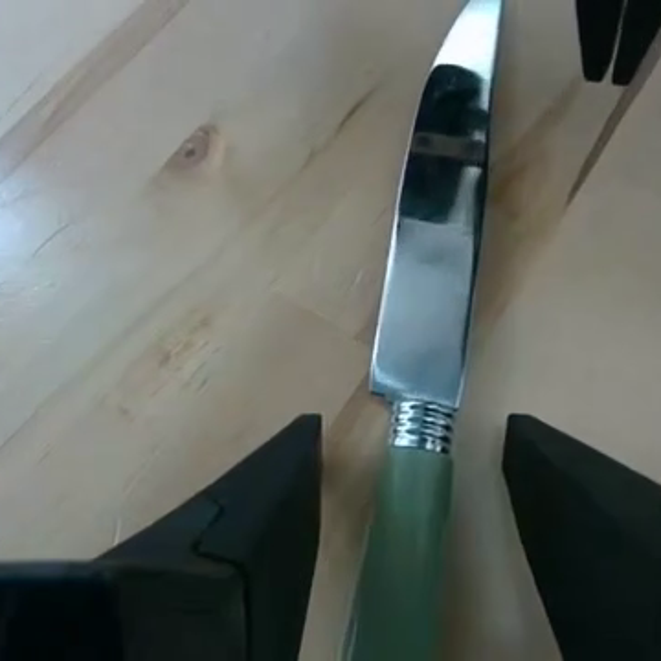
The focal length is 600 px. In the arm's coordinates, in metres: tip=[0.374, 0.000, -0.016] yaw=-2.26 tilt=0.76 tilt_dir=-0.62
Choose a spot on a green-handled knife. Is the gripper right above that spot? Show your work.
Green-handled knife: pixel (423, 368)
Where the gripper would land: (418, 439)
Offset right in the image ≈ 0.002 m
Offset up in the image ≈ 0.012 m
Image right, in the arm's axes = (cos(yaw), sin(yaw)) = (cos(-2.26), sin(-2.26)) = (-0.636, -0.772)
Image up, in the arm's axes = (-sin(yaw), cos(yaw)) = (0.772, -0.636)
Move = offset right · image right + offset up · image up = 0.002 · (-0.636, -0.772) + 0.012 · (0.772, -0.636) = (0.008, -0.009) m
Target = tip + move = (0.374, 0.000) + (0.008, -0.009) = (0.382, -0.009) m
Length of the move = √(0.008² + (-0.009)²) = 0.012 m
Lined up (within 0.02 m)? 0.012 < 0.02, so yes
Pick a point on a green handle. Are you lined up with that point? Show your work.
Green handle: pixel (414, 524)
Where the gripper would land: (418, 439)
Offset right in the image ≈ -0.001 m
Offset up in the image ≈ -0.016 m
Image right, in the arm's axes = (cos(yaw), sin(yaw)) = (cos(-2.26), sin(-2.26)) = (-0.636, -0.772)
Image up, in the arm's axes = (-sin(yaw), cos(yaw)) = (0.772, -0.636)
Move = offset right · image right + offset up · image up = -0.001 · (-0.636, -0.772) + (-0.016) · (0.772, -0.636) = (-0.012, 0.011) m
Target = tip + move = (0.374, 0.000) + (-0.012, 0.011) = (0.362, 0.011) m
Length of the move = √((-0.012)² + 0.011²) = 0.016 m
Lined up (within 0.02 m)? 0.016 < 0.02, so yes
